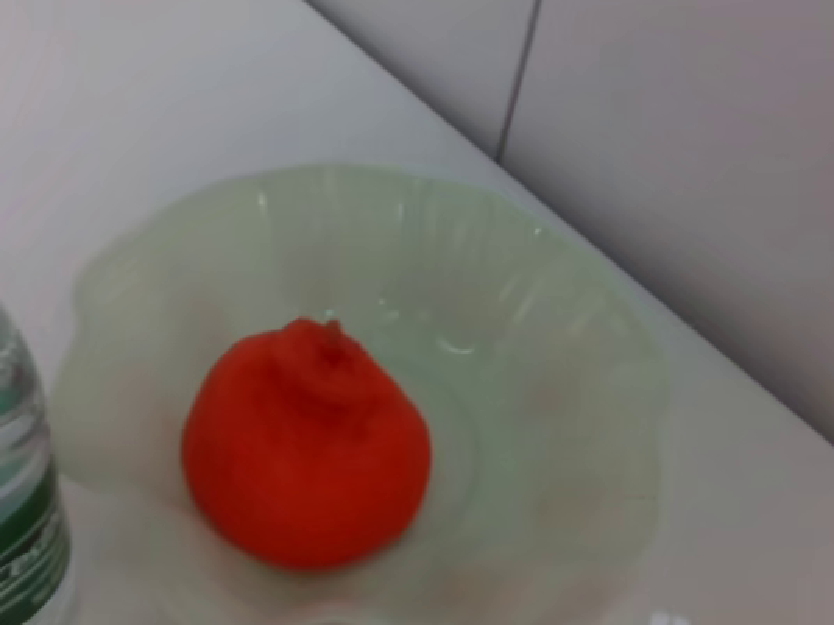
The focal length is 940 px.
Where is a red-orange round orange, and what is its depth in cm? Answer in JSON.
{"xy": [307, 446], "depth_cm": 30.6}
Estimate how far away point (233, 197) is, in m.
0.379
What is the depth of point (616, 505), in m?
0.344
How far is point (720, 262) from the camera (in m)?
0.457
